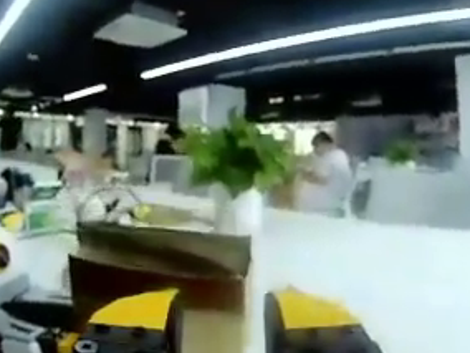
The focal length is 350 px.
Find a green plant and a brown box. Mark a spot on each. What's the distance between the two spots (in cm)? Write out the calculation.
Green plant: at (240, 158), depth ~ 97.1 cm
Brown box: at (118, 259), depth ~ 21.5 cm
Offset across the image ~ 13.0 cm
Depth offset = 97.1 - 21.5 = 75.6 cm
Total distance = sqrt(offset across the image**2 + depth offset**2) = sqrt(13.0**2 + 75.6**2) = 76.7 cm
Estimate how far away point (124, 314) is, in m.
0.092
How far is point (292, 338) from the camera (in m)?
0.080
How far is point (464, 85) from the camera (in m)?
4.308
